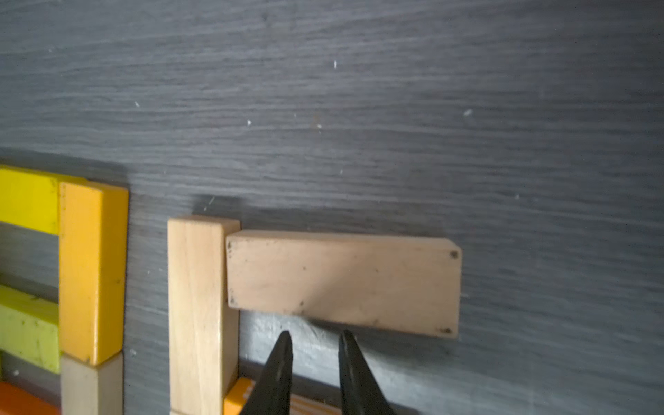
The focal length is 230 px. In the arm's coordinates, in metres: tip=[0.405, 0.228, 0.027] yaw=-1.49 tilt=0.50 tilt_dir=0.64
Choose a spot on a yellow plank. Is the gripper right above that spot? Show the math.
Yellow plank: at (93, 203)
Going straight down, the gripper lands at: (329, 328)
Error right in the picture ≈ -0.116 m
Error up in the picture ≈ 0.051 m
Picture right, in the arm's axes = (cos(yaw), sin(yaw)) = (cos(-1.49), sin(-1.49)) = (0.081, -0.997)
Picture up, in the arm's axes = (-sin(yaw), cos(yaw)) = (0.997, 0.081)
Move = error right * picture right + error up * picture up = -0.116 * (0.081, -0.997) + 0.051 * (0.997, 0.081) = (0.041, 0.120) m
Target = tip + move = (0.405, 0.228) + (0.041, 0.120) = (0.446, 0.348) m
Distance to move = sqrt(0.041^2 + 0.120^2) = 0.127 m
Lined up (within 0.02 m)? 0.127 >= 0.02, so no
